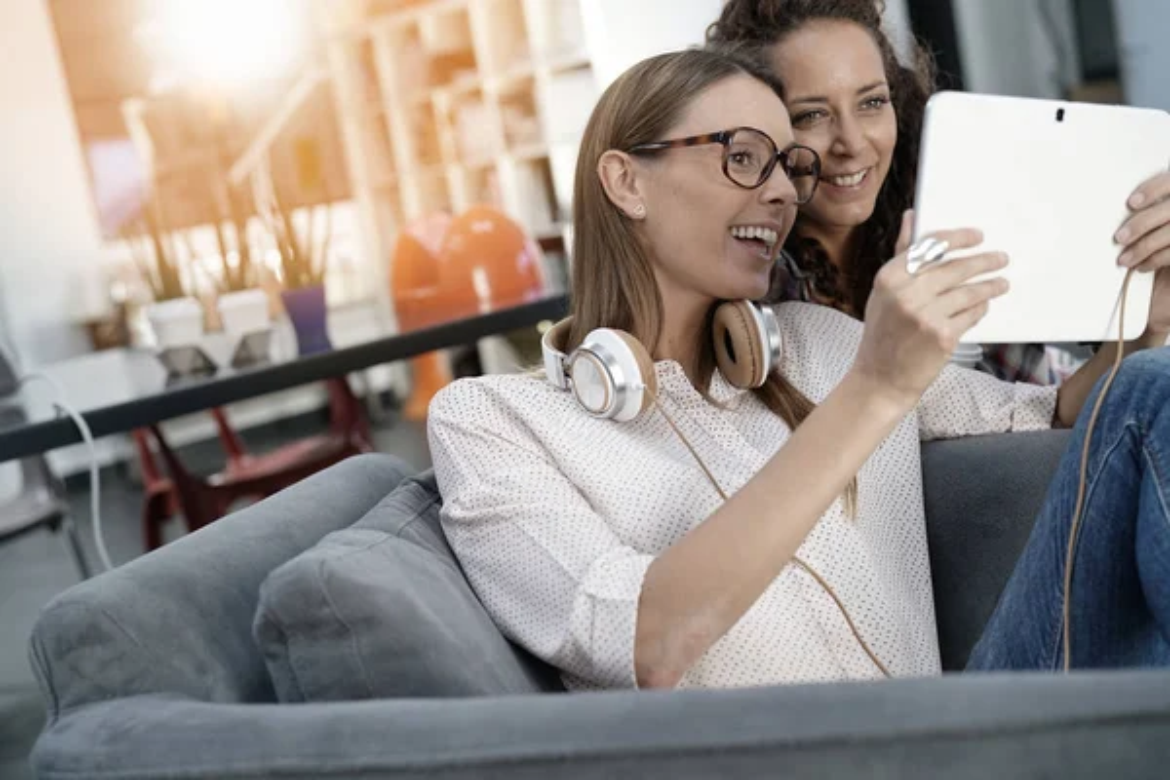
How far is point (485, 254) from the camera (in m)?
3.104
